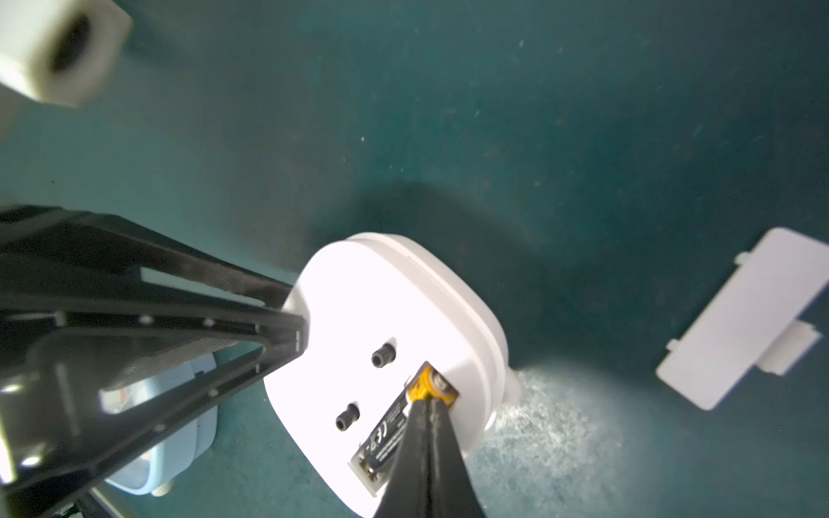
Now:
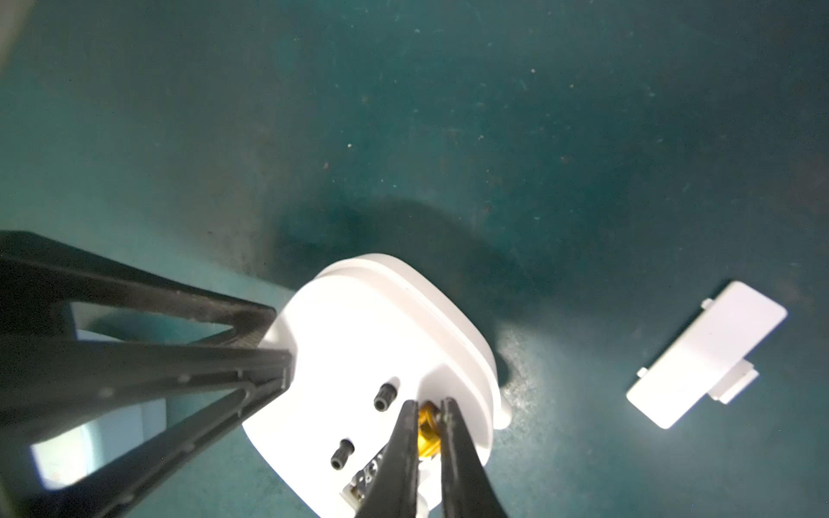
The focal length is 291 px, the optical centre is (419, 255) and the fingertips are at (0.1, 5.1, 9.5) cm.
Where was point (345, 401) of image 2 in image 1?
[350, 364]
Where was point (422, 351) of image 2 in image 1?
[422, 313]
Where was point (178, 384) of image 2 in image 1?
[204, 326]
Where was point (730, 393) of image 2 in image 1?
[785, 362]
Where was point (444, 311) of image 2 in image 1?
[444, 278]
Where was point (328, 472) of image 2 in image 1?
[334, 436]
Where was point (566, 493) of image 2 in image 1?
[597, 494]
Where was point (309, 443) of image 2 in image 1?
[320, 404]
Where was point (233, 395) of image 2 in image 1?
[253, 352]
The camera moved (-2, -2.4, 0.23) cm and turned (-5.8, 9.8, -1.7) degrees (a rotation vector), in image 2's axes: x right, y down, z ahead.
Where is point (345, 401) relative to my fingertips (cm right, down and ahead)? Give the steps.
Match in image 1: (350, 364)
Lens distortion: small
With the camera's turn undone = (350, 364) rotated by (5.8, -9.8, 1.7) degrees = (295, 334)
Shift in y = 334 - 401 = -67 px
Pixels from centre = 334 - 255 = 79 px
Depth = (focal length * move down - pixels from centre * move ahead) / shift = (291 * (-2.4) - 79 * 0.23) / (-67) = (-698.4 - 18.17) / (-67) = -716.57 / (-67) = 10.7 cm
Right of the camera: about -2.7 cm
Down from the camera: about 5.0 cm
Offset = (right, down, depth) - fingertips = (-2.7, 5.0, 10.7) - (0.1, 5.1, 9.5) = (-2.8, -0.1, 1.2) cm
Would the fingertips close on that exact spot? maybe
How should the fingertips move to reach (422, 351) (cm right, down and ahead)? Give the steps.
Match in image 1: (422, 313)
Lens distortion: small
With the camera's turn undone = (422, 313) rotated by (5.8, -9.8, 1.7) degrees = (371, 283)
Shift in y = 283 - 351 = -68 px
Pixels from centre = 283 - 255 = 28 px
Depth = (focal length * move down - pixels from centre * move ahead) / shift = (291 * (-2.4) - 28 * 0.23) / (-68) = (-698.4 - 6.44) / (-68) = -704.84 / (-68) = 10.4 cm
Right of the camera: about 0.1 cm
Down from the camera: about 3.2 cm
Offset = (right, down, depth) - fingertips = (0.1, 3.2, 10.4) - (0.1, 5.1, 9.5) = (0.0, -1.9, 0.9) cm
Would the fingertips close on that exact spot? no
